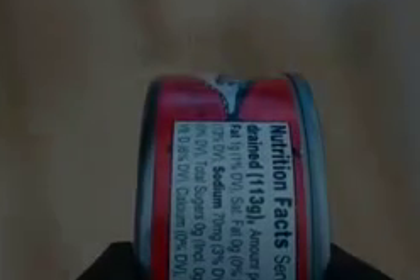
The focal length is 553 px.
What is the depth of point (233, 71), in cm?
31.7
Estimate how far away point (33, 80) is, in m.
0.276
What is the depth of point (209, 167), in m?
0.094
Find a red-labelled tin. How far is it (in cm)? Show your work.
Position in the image: (227, 253)
Edge pixels: (139, 259), (329, 256)
Apparent span = sqrt((329 - 139)^2 + (259 - 256)^2) = 190 px
True span ≈ 3.1 cm
Depth = focal length * true span / apparent span = 553 * 3.1 / 190 = 9.0 cm
